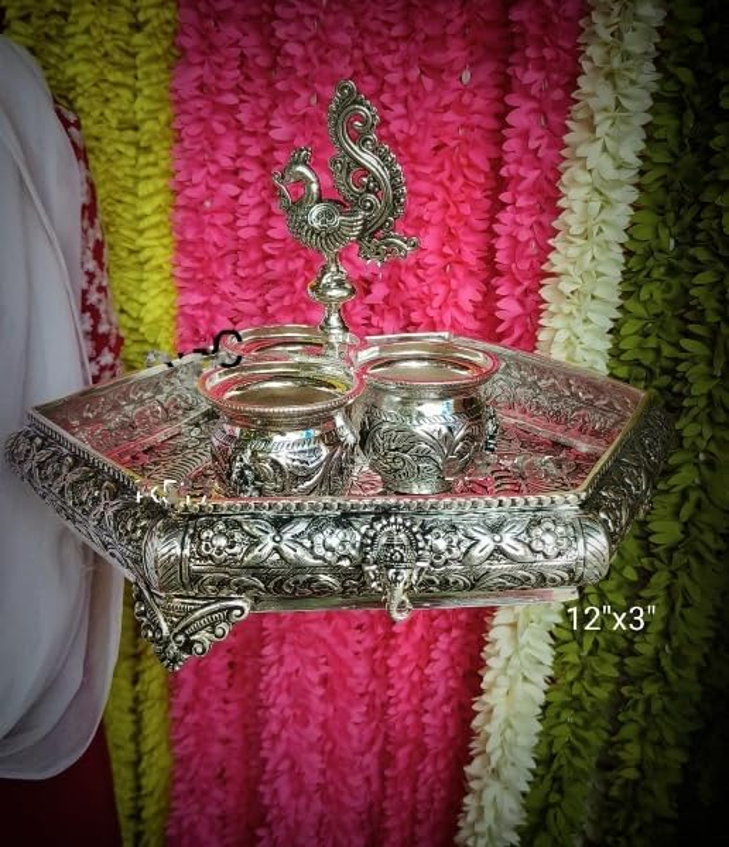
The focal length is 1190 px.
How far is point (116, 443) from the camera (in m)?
0.572
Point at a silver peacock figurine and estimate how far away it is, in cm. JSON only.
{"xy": [358, 206], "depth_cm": 58.1}
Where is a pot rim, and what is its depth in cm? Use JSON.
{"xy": [279, 371], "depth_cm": 54.2}
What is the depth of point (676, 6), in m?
0.598
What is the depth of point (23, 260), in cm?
60.0
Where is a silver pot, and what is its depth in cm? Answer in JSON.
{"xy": [283, 427], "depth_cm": 49.4}
